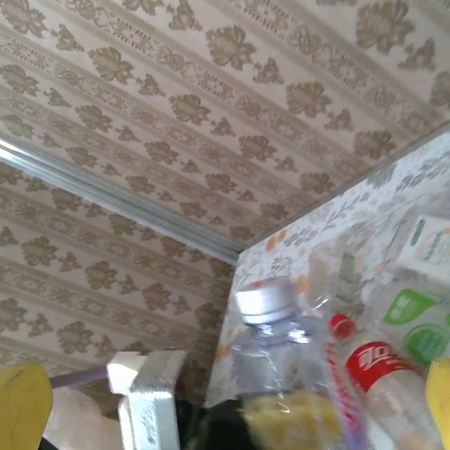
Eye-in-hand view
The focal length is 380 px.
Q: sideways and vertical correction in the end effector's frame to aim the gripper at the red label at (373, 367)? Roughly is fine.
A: It's 6 inches to the right and 8 inches down.
